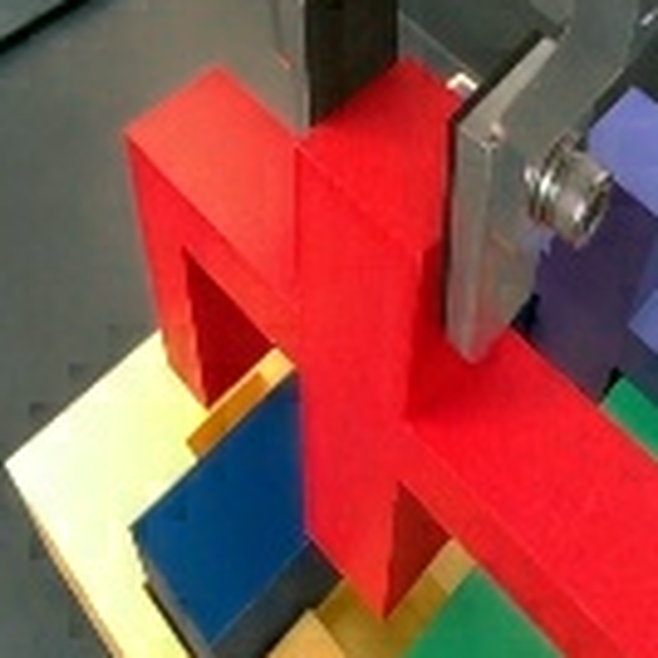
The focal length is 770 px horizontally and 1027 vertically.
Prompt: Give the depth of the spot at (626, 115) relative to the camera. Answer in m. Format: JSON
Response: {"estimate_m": 0.223}

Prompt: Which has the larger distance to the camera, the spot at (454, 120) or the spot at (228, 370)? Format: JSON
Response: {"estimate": "spot at (228, 370)"}

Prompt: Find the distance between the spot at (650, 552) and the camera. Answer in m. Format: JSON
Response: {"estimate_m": 0.135}

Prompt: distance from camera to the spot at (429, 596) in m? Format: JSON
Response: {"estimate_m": 0.234}

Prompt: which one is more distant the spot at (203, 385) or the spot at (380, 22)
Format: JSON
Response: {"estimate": "spot at (203, 385)"}

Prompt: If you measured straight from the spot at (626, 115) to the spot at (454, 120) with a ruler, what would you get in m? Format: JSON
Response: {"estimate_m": 0.129}

